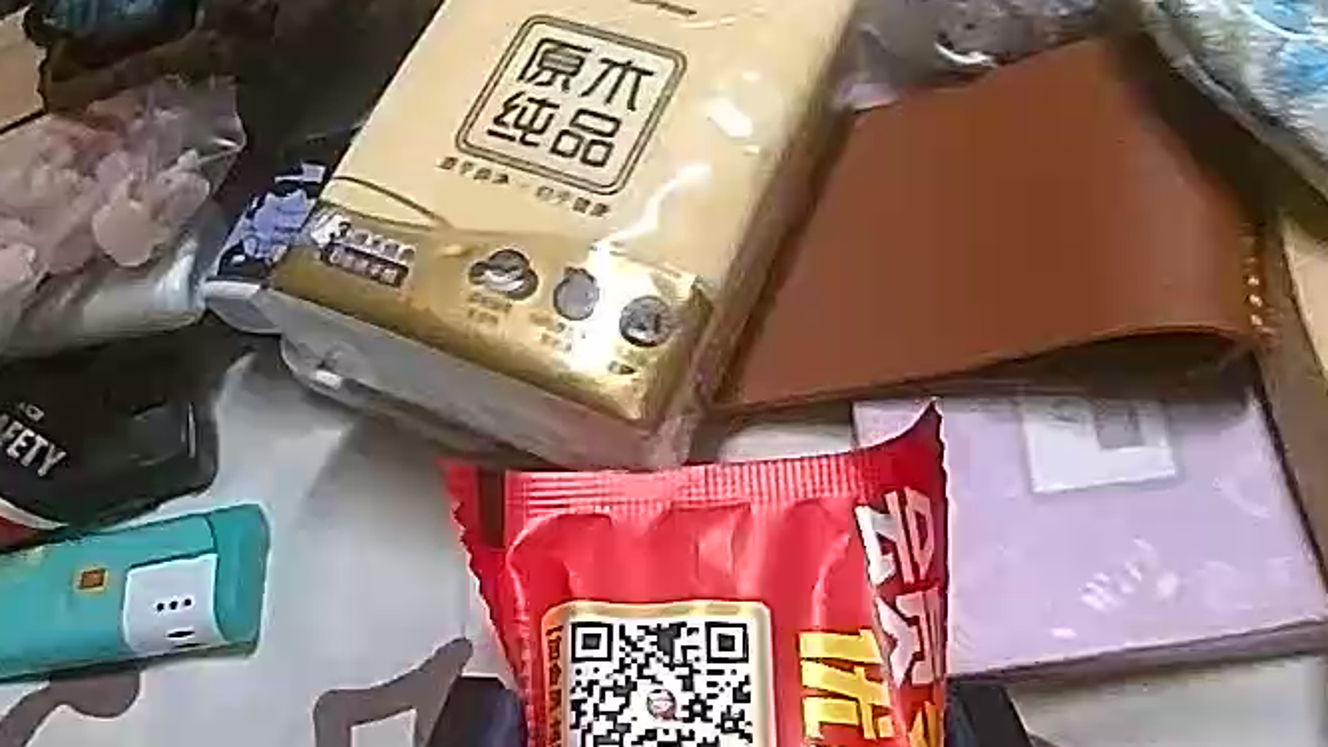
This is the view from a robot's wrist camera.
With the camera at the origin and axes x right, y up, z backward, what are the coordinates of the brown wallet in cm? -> 3.8, 2.3, -14.9
